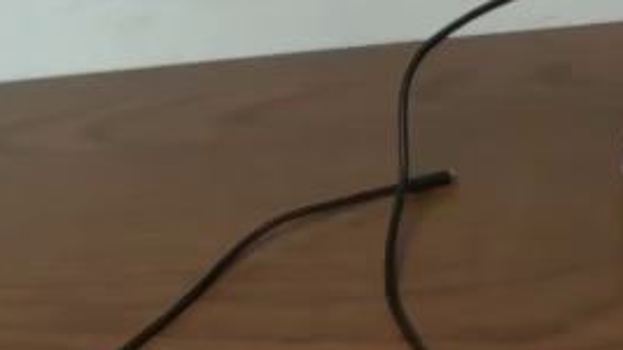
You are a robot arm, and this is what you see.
The spot at pixel <477, 348> is it farther from camera than the spot at pixel <250, 75>? Write 1 for yes and 0 for no. 0
How far does the camera sit from the spot at pixel <311, 262>, in cm? 38.9 cm
Could you work out the distance between the spot at pixel <477, 348> and the spot at pixel <75, 134>, in cm? 34.8 cm
